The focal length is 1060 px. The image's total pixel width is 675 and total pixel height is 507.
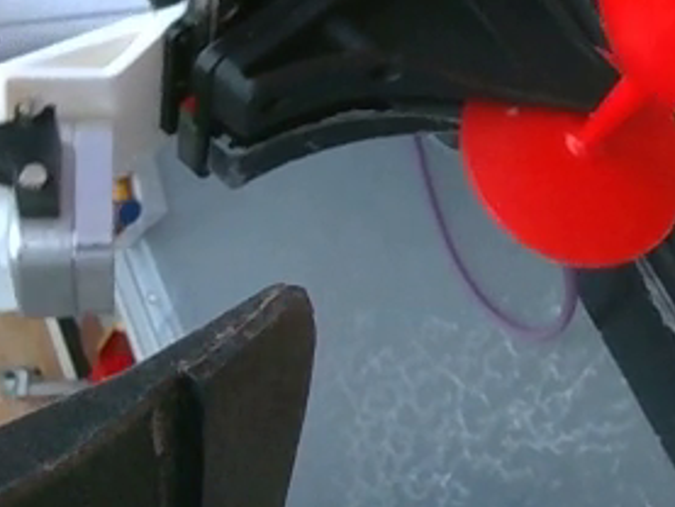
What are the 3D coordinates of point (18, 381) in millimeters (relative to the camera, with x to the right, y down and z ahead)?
(-774, 317, 2967)

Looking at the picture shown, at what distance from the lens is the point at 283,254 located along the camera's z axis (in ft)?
2.73

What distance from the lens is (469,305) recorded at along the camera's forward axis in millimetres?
664

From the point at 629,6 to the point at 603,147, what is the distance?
0.11m

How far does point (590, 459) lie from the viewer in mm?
589

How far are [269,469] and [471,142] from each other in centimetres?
18.8

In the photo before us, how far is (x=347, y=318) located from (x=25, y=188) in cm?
51.4

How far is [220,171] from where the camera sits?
31.2 centimetres

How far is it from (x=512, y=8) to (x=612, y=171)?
0.190ft

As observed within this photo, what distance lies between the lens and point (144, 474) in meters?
0.10

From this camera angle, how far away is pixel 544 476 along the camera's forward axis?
62.0 cm

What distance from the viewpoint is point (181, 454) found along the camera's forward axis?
4.28 inches

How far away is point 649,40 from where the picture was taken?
20.6cm

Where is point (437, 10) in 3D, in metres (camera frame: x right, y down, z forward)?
(0.029, -0.070, 0.307)

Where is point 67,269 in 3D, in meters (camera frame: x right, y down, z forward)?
(-0.062, 0.003, 0.278)

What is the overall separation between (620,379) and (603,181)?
11.13 inches

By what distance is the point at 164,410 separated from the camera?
10.5cm

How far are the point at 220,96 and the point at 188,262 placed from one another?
0.67 meters
